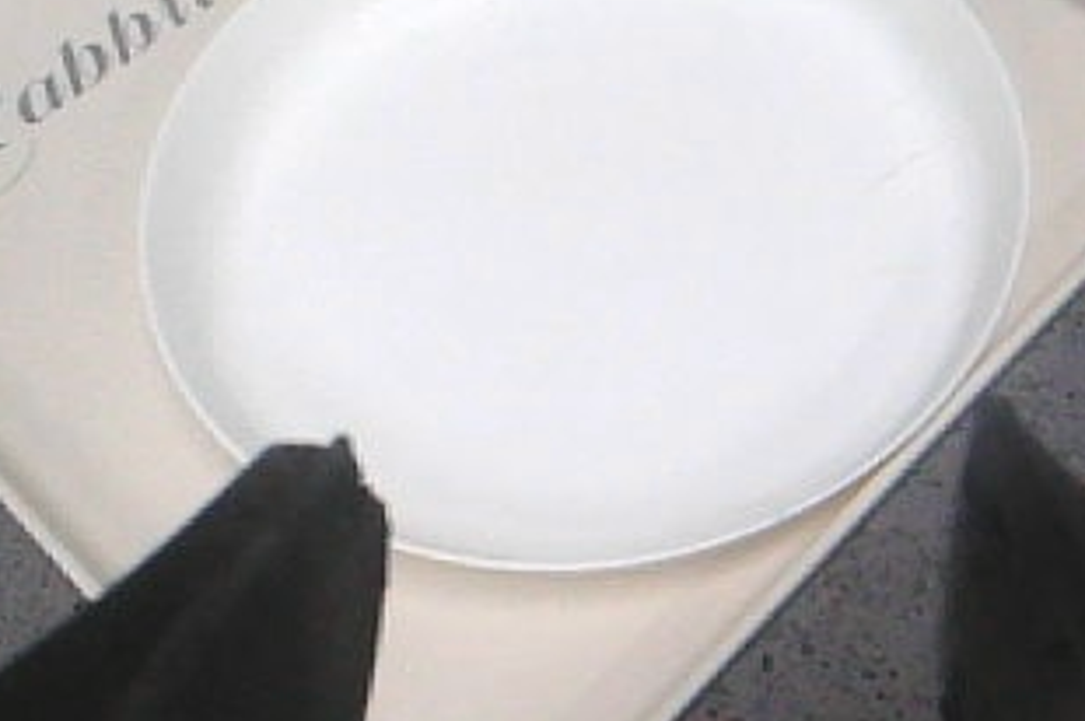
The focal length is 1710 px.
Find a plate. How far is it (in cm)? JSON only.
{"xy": [596, 190], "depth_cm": 37.3}
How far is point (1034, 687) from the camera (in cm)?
10.2
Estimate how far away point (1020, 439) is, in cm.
11.3
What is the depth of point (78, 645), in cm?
8.6
